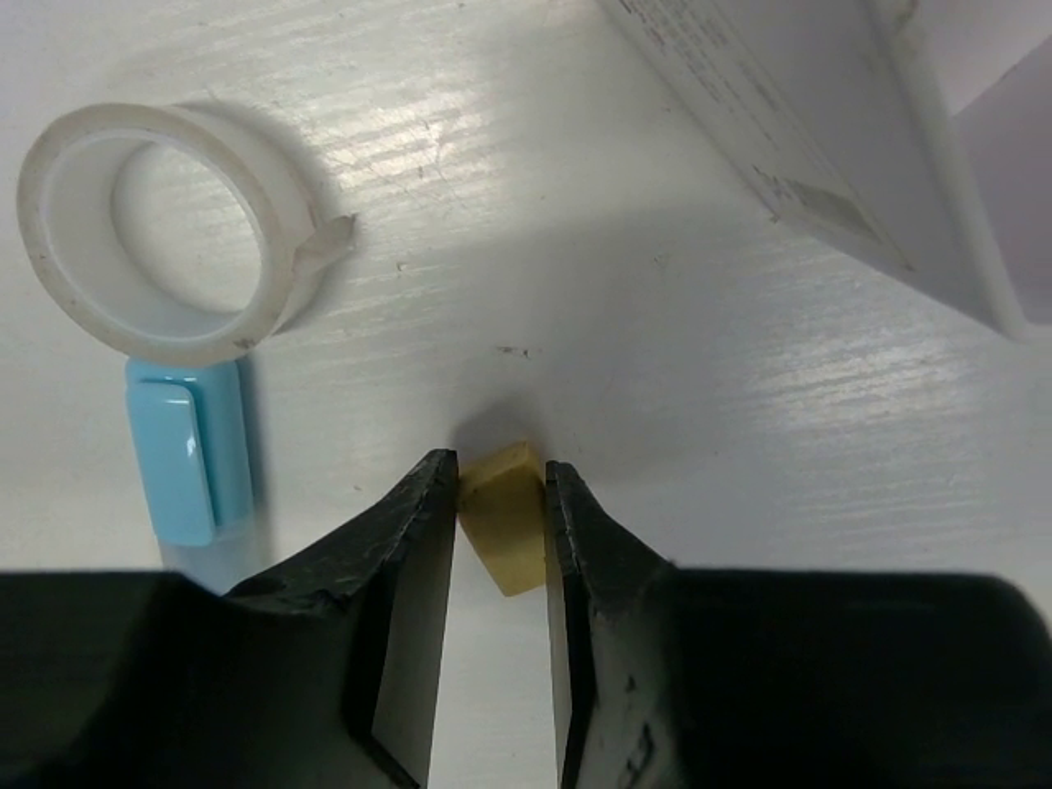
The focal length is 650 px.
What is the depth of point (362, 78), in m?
0.126
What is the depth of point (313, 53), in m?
0.124
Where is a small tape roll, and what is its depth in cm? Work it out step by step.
Pixel: (83, 263)
Opposite edges: (88, 332), (241, 129)
Apparent span = √((241 - 88)² + (332 - 129)²) = 254 px
Physical span ≈ 5.1 cm
Distance = focal length × physical span / apparent span = 650 × 5.1 / 254 = 13.1 cm
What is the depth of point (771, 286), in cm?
13.8
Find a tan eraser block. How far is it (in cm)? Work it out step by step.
Pixel: (502, 485)
Opposite edges: (499, 452), (505, 594)
Apparent span = √((505 - 499)² + (594 - 452)²) = 142 px
Physical span ≈ 3.5 cm
Distance = focal length × physical span / apparent span = 650 × 3.5 / 142 = 16.0 cm
